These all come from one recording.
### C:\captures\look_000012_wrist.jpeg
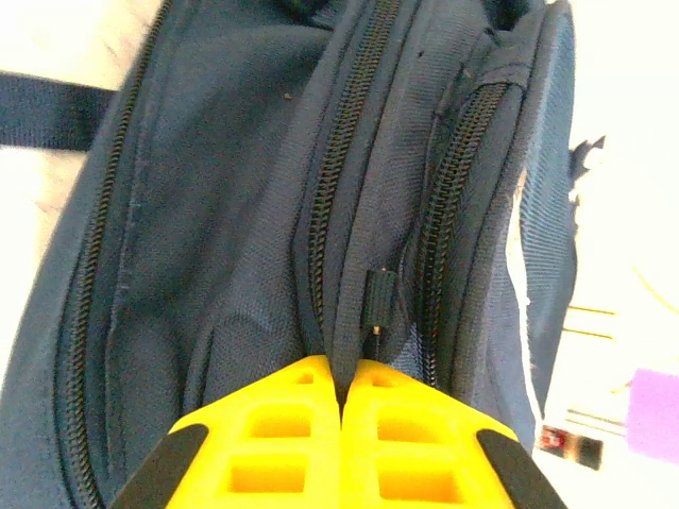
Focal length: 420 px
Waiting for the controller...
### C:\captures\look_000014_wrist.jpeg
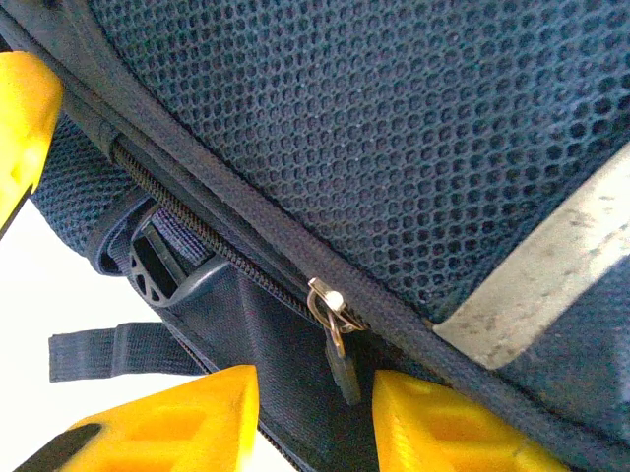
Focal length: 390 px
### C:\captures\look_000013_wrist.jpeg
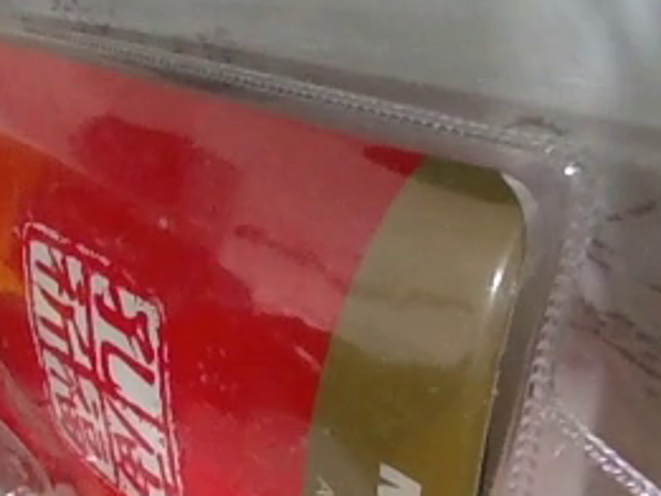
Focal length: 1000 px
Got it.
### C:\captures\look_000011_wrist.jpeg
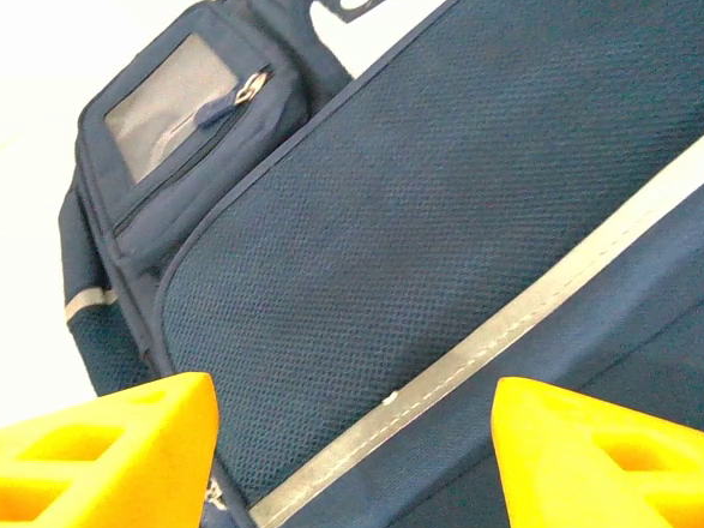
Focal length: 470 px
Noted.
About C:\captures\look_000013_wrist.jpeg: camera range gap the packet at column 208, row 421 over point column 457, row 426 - 2.7 centimetres.
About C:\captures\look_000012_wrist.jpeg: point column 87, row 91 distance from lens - 14.9 centimetres.
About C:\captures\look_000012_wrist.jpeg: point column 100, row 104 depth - 15.3 centimetres.
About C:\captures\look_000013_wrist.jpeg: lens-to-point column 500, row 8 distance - 9.0 centimetres.
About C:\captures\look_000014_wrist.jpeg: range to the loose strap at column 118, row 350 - 18.6 centimetres.
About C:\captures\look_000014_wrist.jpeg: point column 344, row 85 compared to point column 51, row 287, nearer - Point column 344, row 85.
